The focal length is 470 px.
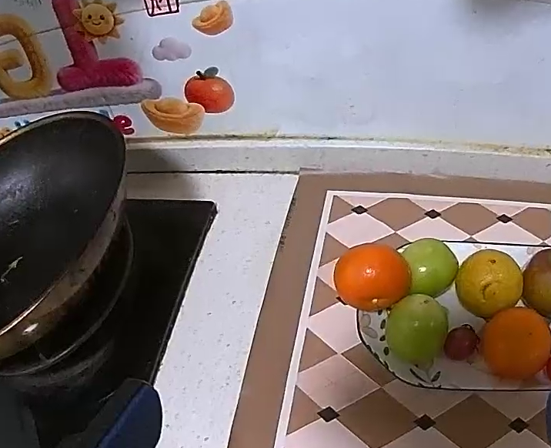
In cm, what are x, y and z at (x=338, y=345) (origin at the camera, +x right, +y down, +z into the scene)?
(5.7, 11.1, 42.0)

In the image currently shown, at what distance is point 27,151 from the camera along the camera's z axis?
0.514m

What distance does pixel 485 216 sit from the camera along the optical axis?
0.487 metres

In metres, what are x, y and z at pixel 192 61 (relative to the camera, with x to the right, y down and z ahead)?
(-0.098, -0.182, 0.508)

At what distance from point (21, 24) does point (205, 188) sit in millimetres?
331

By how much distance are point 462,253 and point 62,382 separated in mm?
436

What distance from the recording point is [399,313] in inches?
14.33

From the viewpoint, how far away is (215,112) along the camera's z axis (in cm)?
55.8

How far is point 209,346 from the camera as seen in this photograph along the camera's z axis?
44.4 centimetres

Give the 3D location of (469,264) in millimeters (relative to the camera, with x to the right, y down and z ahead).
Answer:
(166, 34, 381)

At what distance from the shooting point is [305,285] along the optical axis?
470 mm

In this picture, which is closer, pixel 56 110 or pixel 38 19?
pixel 38 19

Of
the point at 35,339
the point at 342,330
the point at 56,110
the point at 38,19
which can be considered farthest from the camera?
the point at 56,110

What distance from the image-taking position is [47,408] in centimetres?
41.9

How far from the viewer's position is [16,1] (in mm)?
474

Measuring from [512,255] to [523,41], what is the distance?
0.216 meters

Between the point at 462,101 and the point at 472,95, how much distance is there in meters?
0.014

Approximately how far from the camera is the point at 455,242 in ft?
1.534

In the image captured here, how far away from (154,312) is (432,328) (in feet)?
0.918

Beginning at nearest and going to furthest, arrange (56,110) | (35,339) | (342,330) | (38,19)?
(35,339), (342,330), (38,19), (56,110)

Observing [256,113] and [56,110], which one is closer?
[256,113]

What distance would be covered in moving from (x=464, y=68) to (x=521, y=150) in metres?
0.129

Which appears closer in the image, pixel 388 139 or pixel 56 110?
pixel 388 139
